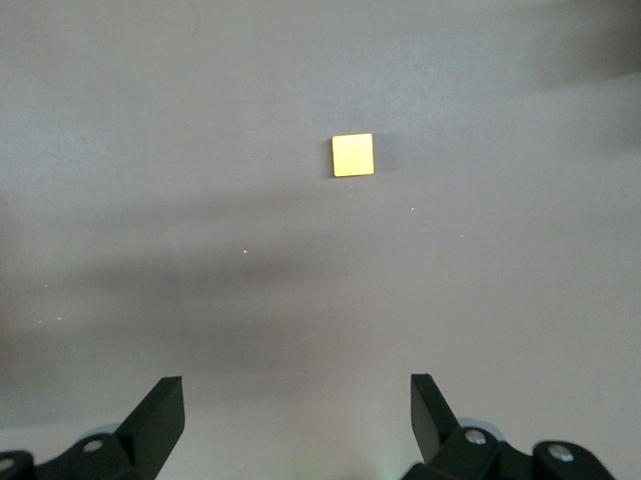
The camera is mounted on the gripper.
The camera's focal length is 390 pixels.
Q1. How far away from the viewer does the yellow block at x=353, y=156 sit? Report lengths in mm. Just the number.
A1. 483

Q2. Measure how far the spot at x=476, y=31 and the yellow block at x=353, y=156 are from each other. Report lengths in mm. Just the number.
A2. 224

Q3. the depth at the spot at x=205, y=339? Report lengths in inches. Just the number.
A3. 23.6

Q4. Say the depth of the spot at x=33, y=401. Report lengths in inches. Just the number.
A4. 25.0

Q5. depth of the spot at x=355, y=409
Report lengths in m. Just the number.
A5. 0.624

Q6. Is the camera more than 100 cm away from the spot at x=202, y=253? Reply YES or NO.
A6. NO

